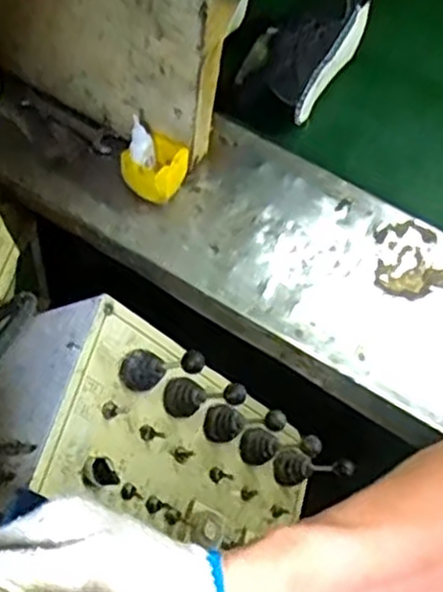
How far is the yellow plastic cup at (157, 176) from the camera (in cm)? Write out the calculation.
Opposite edges: (154, 131), (154, 204)
Real span ≈ 8.6 cm
Span in pixels = 204 - 131 = 73 px
Focal length ≈ 750 px
Distance = focal length × real span / span in pixels = 750 × 8.6 / 73 = 88.4 cm
